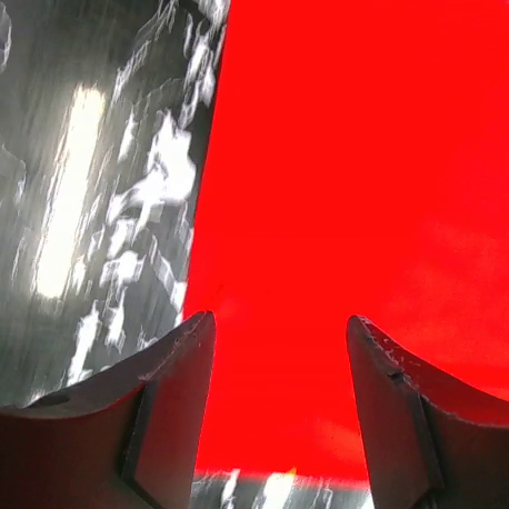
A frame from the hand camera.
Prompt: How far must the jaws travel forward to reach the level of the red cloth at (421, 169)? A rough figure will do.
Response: 13 centimeters

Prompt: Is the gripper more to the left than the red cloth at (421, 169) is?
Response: yes

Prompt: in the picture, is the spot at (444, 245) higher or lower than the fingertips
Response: higher

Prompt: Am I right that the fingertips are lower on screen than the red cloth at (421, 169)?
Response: yes

